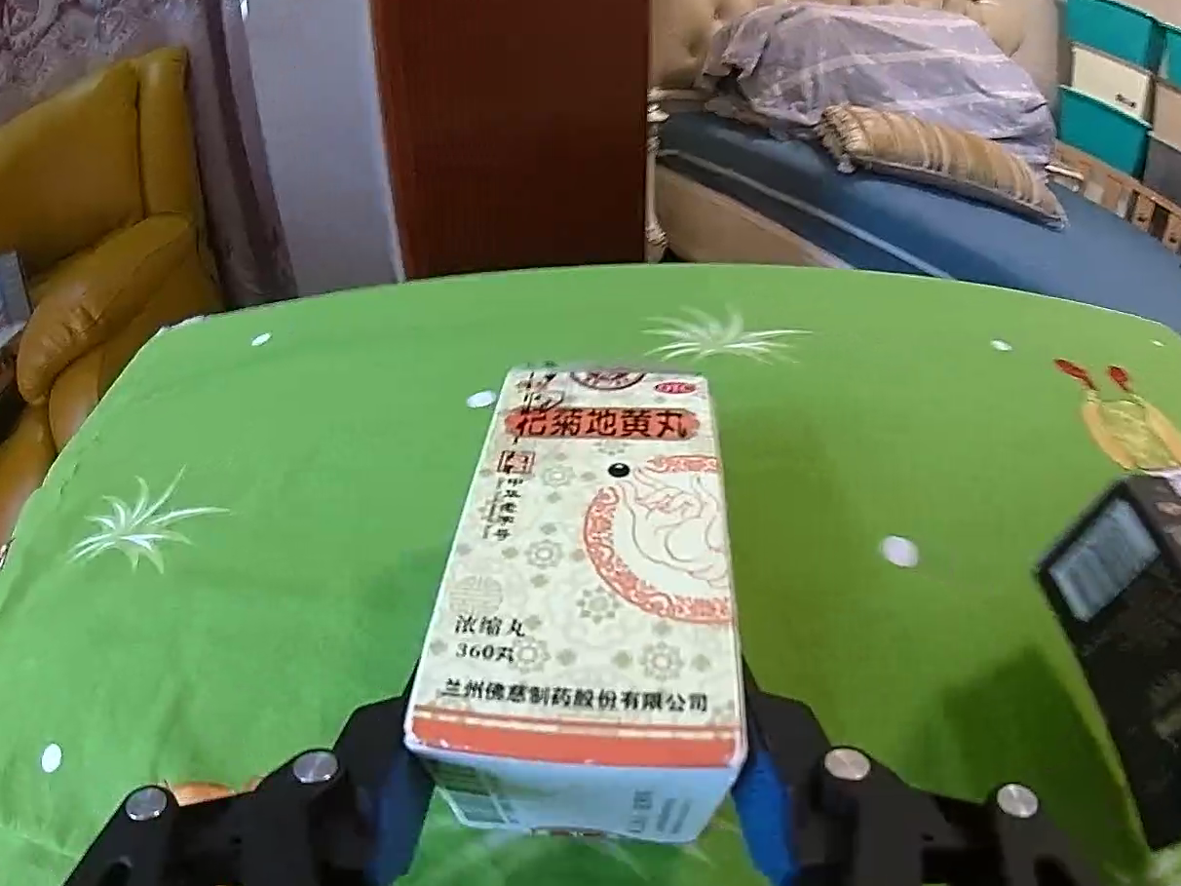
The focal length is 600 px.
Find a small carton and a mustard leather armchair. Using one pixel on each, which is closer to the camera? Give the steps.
Small carton: pixel (576, 691), depth ≈ 8.8 cm
Mustard leather armchair: pixel (122, 260), depth ≈ 67.8 cm
Depths: 8.8 < 67.8
Closer: small carton
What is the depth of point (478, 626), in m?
0.096
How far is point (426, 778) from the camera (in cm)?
9.1
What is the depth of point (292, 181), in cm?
112.8
